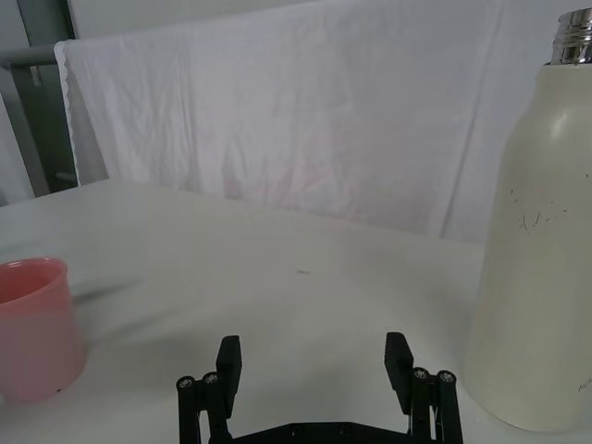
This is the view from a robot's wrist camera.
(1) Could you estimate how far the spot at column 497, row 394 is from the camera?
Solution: Somewhere near 22.1 centimetres.
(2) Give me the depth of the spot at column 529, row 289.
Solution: It's 19.0 centimetres away.
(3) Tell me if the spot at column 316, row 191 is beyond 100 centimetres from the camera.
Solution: No
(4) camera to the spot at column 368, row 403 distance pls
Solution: 24.2 centimetres, roughly.
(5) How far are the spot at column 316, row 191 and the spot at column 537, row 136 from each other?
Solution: roughly 46.7 centimetres
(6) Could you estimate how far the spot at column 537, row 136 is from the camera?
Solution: It's about 17.4 centimetres away.
